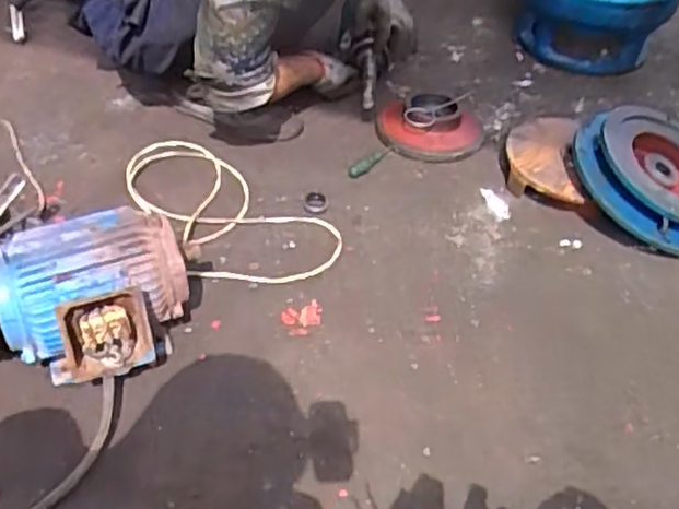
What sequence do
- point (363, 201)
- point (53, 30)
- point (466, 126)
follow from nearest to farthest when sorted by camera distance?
point (363, 201), point (466, 126), point (53, 30)

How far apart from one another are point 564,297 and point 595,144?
31.2 cm

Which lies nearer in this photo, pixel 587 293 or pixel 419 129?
pixel 587 293

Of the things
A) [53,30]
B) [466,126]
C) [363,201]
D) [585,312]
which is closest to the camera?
[585,312]

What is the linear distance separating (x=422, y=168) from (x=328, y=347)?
470 millimetres

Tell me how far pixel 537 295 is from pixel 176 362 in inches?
21.94

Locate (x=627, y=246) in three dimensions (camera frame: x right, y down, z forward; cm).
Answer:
(50.2, -1.4, 128.5)

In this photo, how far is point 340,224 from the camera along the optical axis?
4.093ft

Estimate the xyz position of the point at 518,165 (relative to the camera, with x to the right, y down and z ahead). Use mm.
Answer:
(320, -159, 1318)

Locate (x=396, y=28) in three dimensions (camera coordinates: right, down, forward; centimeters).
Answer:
(11.6, -45.9, 150.6)

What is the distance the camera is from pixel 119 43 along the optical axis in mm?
1301

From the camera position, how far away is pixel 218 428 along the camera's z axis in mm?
944

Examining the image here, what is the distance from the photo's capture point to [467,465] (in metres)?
0.923

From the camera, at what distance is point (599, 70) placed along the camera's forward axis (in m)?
1.766

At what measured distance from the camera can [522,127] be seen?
1457 millimetres

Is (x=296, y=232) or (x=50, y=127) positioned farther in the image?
(x=50, y=127)

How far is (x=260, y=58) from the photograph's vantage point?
115.7 centimetres

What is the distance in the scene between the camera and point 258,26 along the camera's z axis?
3.655 ft

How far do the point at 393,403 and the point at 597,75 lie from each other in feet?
3.739

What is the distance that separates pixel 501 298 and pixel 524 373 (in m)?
0.141

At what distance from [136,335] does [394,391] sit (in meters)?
0.346

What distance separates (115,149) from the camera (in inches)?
53.47

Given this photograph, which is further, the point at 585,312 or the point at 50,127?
the point at 50,127
